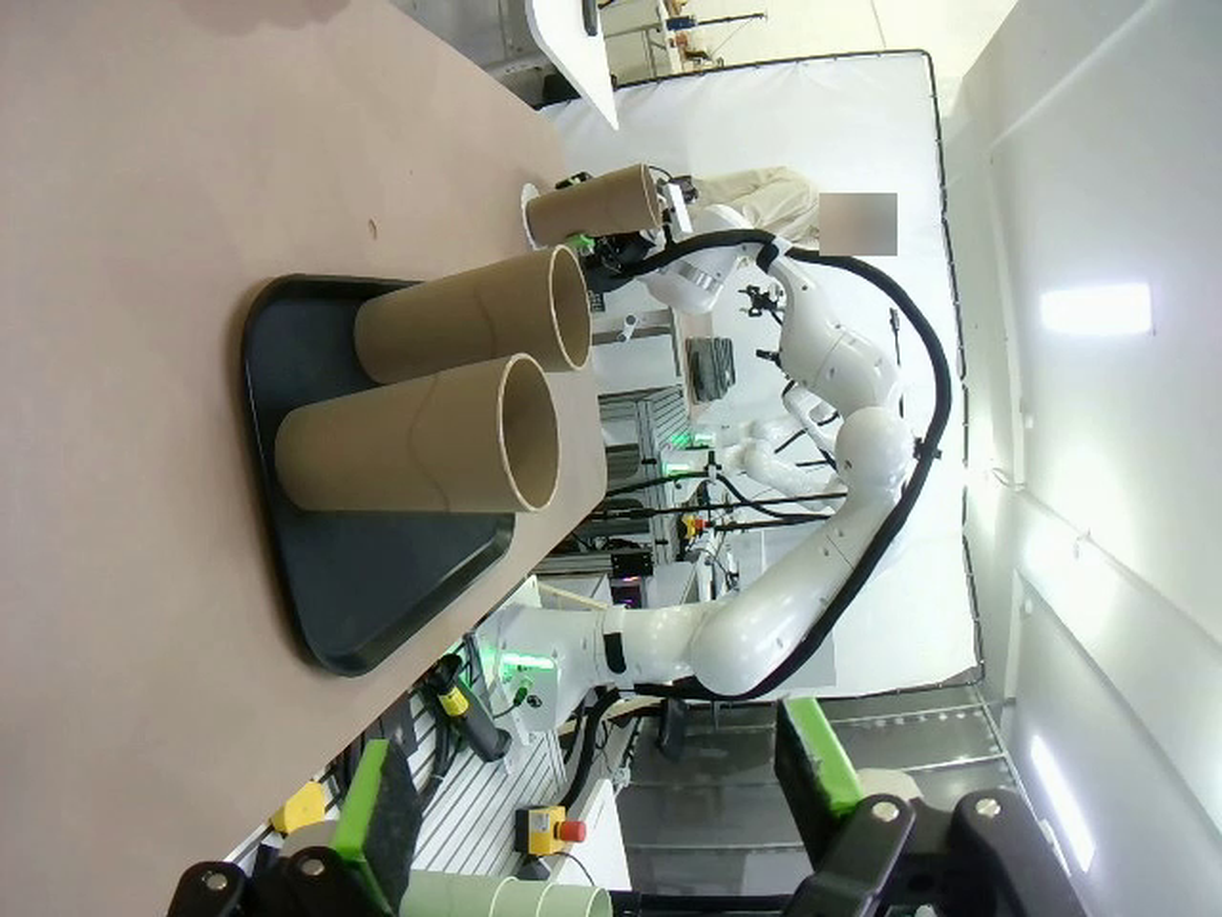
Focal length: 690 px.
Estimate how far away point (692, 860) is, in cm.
318.7
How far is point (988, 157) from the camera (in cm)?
336.6
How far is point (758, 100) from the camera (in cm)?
314.2
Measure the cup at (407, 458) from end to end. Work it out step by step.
True size ≈ 16.8 cm
Opposite edges: (283, 485), (556, 426)
Size in the image = √((556 - 283)² + (485 - 426)²) = 279 px
